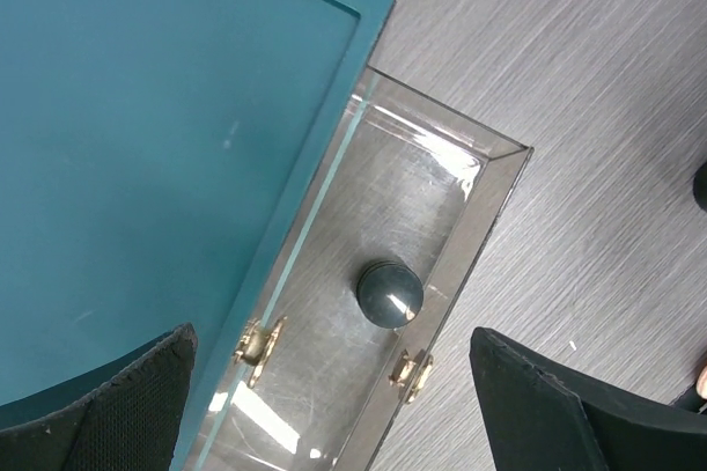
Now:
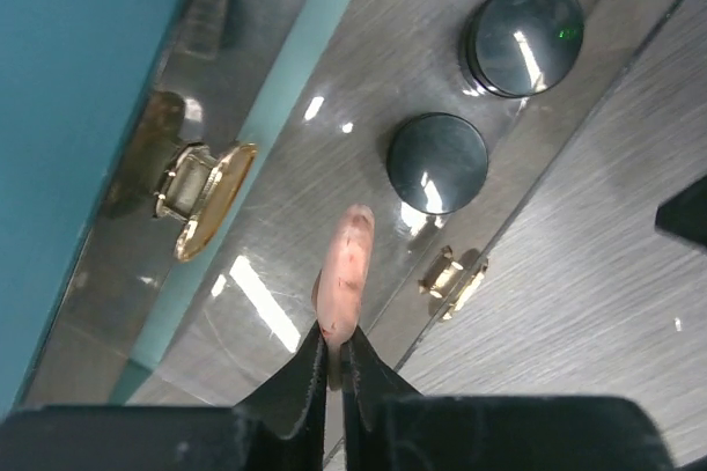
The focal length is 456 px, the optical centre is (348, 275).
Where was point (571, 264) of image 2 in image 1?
hidden
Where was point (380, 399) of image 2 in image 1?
on the gripper
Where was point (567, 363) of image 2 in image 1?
hidden
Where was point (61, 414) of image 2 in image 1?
on the gripper
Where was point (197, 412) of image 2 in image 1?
on the gripper
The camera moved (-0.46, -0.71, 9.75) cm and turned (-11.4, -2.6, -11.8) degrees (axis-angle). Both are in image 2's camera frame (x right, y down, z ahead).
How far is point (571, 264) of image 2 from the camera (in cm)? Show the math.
Match in image 1: hidden, so can't triangulate
Estimated depth ≈ 25.4 cm
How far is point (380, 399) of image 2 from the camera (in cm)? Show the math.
Match in image 1: it moves with the camera, so can't triangulate
Estimated depth ≈ 8.6 cm
